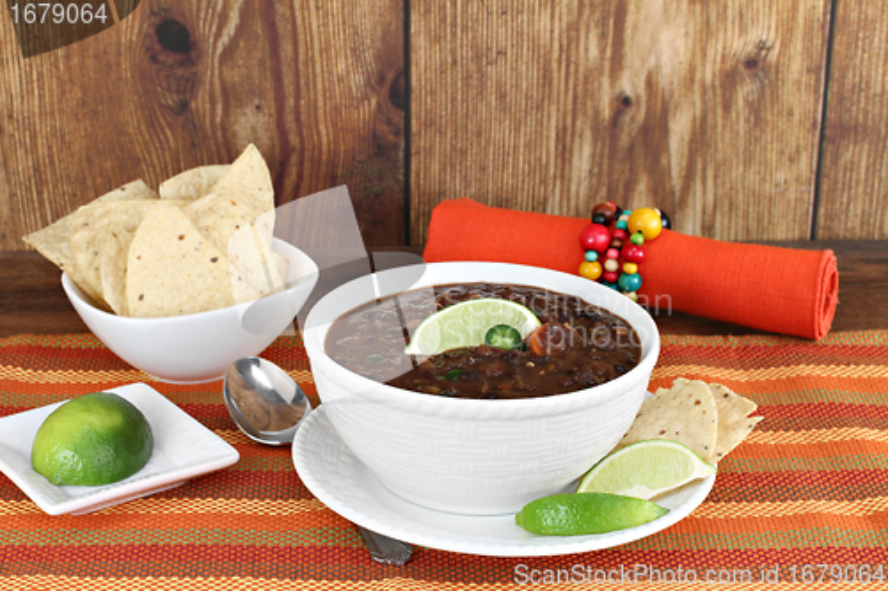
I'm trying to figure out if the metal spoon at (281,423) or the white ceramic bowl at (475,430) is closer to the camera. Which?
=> white ceramic bowl
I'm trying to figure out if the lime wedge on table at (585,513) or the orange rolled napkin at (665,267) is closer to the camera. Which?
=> lime wedge on table
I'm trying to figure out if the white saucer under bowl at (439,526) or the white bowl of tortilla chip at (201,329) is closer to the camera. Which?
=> white saucer under bowl
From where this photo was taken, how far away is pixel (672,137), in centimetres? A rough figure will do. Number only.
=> 78
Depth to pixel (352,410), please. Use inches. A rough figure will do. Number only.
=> 17
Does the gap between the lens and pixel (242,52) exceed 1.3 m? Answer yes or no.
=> No.
